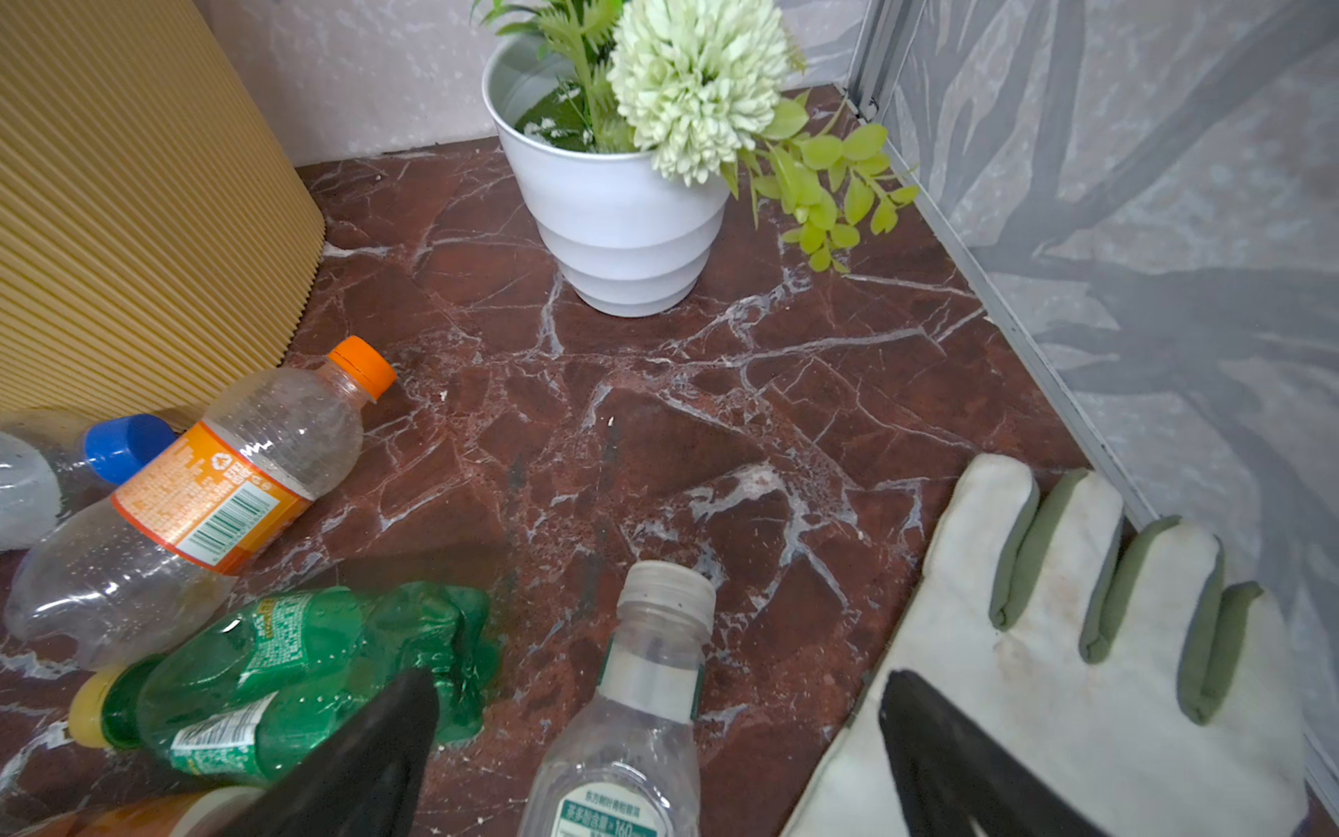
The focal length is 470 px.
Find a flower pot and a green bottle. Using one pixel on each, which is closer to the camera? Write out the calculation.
Flower pot: at (630, 228), depth ≈ 22.4 cm
Green bottle: at (234, 704), depth ≈ 18.0 cm
Compare the depths: 18.0 < 22.4
Closer: green bottle
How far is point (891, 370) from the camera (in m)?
0.279
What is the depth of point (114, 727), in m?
0.182
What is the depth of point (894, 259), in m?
0.320
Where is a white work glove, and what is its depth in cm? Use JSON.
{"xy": [1090, 722], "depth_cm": 18.5}
